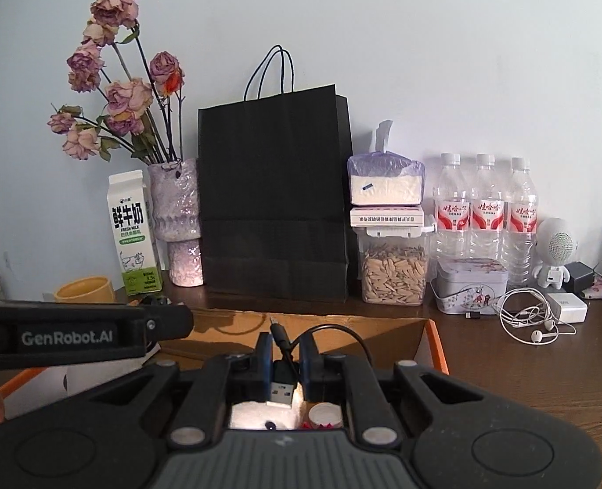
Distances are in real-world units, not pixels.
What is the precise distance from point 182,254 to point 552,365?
24.08 inches

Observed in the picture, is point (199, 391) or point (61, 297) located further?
point (61, 297)

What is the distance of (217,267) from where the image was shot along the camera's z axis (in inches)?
22.11

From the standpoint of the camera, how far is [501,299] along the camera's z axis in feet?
1.326

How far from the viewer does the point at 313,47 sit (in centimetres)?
51.7

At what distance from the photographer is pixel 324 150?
453 mm

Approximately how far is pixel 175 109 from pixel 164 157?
0.120 meters

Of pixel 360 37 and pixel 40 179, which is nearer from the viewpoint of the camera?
pixel 360 37

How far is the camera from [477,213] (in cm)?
46.4

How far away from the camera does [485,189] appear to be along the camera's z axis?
46.6cm

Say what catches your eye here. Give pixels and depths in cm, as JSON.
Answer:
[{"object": "plug", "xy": [283, 388], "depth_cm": 11.4}]

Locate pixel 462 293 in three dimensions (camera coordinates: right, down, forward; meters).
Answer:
(0.225, 0.065, 0.412)

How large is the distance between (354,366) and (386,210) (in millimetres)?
349

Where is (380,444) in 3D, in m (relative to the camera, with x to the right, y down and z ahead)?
(0.015, 0.037, 0.051)

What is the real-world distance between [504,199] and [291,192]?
348 millimetres

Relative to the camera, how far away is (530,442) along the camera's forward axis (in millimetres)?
43

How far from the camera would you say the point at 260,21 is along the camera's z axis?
20.86 inches

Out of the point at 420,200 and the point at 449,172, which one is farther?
the point at 449,172
